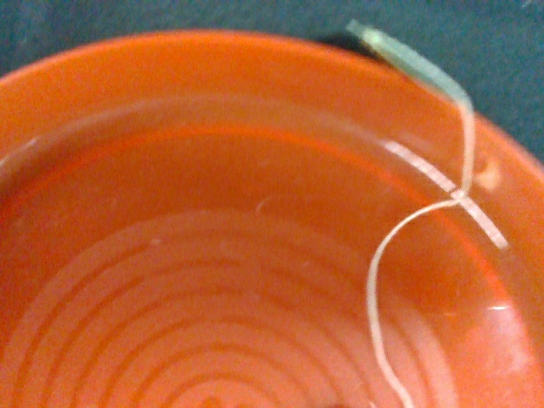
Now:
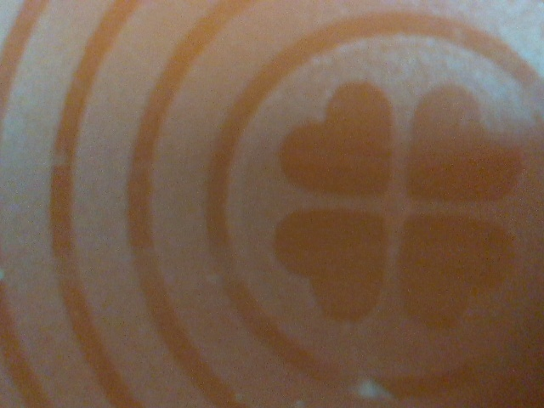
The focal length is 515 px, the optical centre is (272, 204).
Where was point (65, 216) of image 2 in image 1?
out of view
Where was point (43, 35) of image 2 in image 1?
[101, 361]
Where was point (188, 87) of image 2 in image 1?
[153, 387]
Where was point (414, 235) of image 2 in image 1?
out of view
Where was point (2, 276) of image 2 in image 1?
out of view
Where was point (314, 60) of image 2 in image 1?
[202, 383]
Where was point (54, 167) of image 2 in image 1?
out of view
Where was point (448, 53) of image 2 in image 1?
[252, 387]
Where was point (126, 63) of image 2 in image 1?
[131, 375]
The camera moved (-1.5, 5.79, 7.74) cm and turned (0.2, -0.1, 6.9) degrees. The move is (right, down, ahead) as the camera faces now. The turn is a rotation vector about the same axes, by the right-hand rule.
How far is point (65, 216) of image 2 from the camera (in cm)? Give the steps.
Same point in image 1: out of view, so can't triangulate
Depth by eye ~ 4.8 cm
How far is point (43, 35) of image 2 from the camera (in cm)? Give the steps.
Same point in image 1: (101, 361)
Lens distortion: small
Without the rotation = (101, 361) rotated by (-0.2, 0.1, -6.9) degrees = (122, 382)
Shift in y = 382 - 35 = 347 px
Pixels from centre = 382 - 204 = 178 px
Depth = (focal length * move down - pixels from centre * move ahead) / shift = (515 * 5.79 - 178 * 7.74) / 347 = (2981.85 - 1377.72) / 347 = 1604.13 / 347 = 4.6 cm
